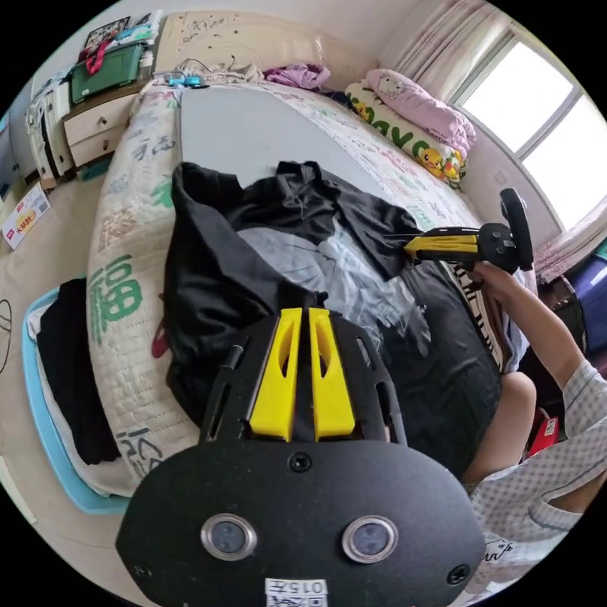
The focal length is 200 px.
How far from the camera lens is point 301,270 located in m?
0.221

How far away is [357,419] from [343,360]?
0.090 feet

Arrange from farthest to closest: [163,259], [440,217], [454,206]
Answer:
[454,206] > [440,217] > [163,259]

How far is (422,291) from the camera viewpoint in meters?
0.287

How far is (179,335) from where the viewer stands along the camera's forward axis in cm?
15.5

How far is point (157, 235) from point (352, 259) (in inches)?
9.96

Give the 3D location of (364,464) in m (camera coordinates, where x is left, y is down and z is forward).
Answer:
(-0.017, 0.045, 0.043)

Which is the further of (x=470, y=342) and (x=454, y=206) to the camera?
(x=454, y=206)

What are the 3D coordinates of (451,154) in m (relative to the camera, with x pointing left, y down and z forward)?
(-0.796, -0.805, 0.705)

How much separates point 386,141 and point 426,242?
918mm

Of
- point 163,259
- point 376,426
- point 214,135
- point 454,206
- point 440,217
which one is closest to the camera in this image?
point 376,426

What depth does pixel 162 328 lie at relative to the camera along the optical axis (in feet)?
0.526

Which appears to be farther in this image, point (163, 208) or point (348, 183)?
point (348, 183)

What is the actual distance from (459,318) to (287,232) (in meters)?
0.337

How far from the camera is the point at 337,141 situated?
0.475 meters

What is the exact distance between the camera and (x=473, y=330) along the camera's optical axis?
310 mm

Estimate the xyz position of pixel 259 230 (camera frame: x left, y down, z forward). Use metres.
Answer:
(0.051, -0.085, 0.221)

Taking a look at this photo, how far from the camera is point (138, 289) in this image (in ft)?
0.544

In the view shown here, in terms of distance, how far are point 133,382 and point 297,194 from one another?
0.999 feet

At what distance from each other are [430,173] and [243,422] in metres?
1.262

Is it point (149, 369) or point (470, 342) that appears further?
point (470, 342)

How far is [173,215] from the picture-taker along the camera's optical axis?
8.44 inches

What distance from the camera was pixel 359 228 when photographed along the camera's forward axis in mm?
283
